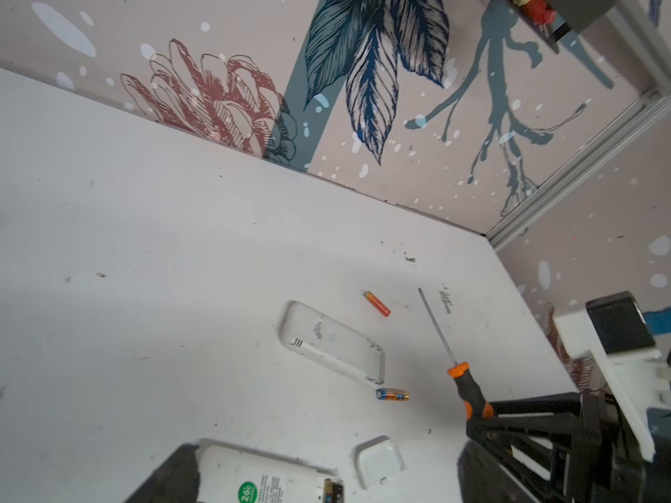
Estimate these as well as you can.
Suppose a haze effect is added that grows stronger toward the top of the picture; which of the blue-and-gold battery @ (395, 394) or the green sticker @ (248, 492) looks hazier? -> the blue-and-gold battery
If a photographer sorted just the green sticker @ (248, 492) and the blue-and-gold battery @ (395, 394) into near and far layers, would the blue-and-gold battery @ (395, 394) go in the background or the foreground? -> the background
From the camera's viewpoint, should the blue-and-gold battery @ (395, 394) be moved right or left to close the sideways gap to the green sticker @ (248, 492)? -> left
If this camera image were flipped horizontally twice, which side of the blue-and-gold battery @ (395, 394) would the green sticker @ (248, 492) be on: right or left? -> left
